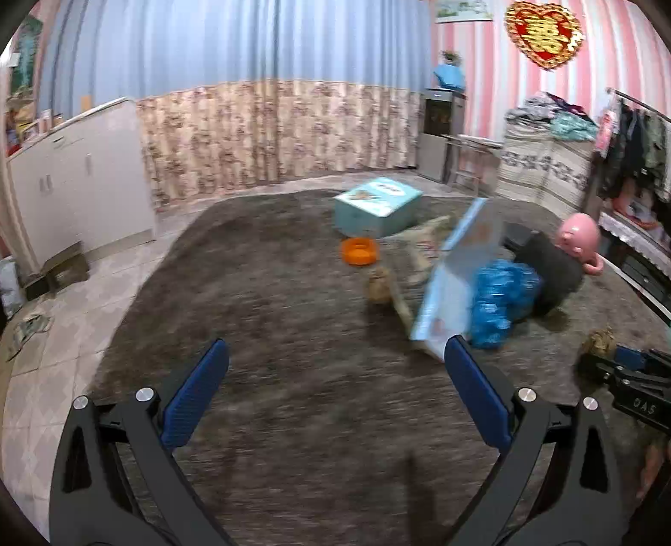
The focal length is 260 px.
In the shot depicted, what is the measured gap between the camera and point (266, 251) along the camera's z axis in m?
0.30

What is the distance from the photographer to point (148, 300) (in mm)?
219

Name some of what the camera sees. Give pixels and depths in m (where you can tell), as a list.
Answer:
- clothes rack (636, 147)
- light blue box (376, 205): 0.307 m
- orange bowl (359, 251): 0.294 m
- tilted blue card (453, 276): 0.204 m

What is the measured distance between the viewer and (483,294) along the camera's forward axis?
7.75 inches

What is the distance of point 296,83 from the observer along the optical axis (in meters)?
1.81

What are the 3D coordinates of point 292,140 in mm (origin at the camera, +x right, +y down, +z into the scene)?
(-379, -1161, 2107)

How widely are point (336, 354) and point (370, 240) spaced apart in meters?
0.15

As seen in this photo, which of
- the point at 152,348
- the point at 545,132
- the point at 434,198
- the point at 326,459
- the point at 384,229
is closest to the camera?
the point at 326,459

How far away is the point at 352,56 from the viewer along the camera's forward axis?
185.2cm

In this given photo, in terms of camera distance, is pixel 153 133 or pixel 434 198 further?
pixel 153 133

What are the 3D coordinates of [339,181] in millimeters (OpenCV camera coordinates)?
(37, -832, 2324)

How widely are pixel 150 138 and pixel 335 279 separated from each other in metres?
2.10

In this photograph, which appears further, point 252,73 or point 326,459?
point 252,73

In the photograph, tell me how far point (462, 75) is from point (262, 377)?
10.168 ft

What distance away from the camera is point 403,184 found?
0.35m

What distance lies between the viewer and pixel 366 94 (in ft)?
7.03

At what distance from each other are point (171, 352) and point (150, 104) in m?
2.13

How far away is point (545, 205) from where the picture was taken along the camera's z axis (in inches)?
58.54
